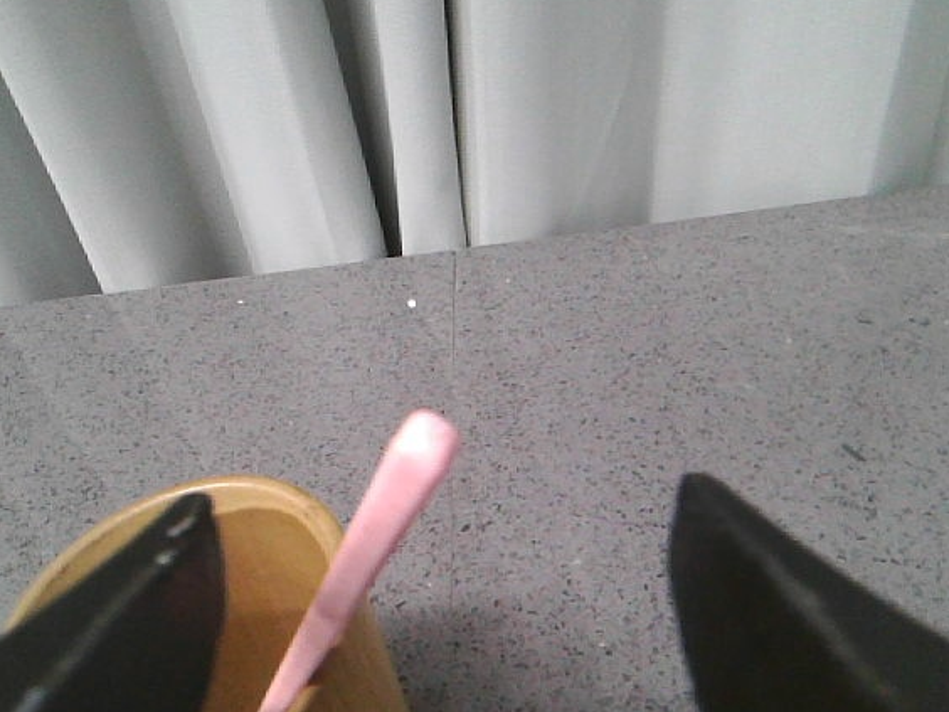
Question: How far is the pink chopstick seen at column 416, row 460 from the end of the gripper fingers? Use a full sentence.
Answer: The pink chopstick seen at column 416, row 460 is located 0.8 in from the end effector's fingertips.

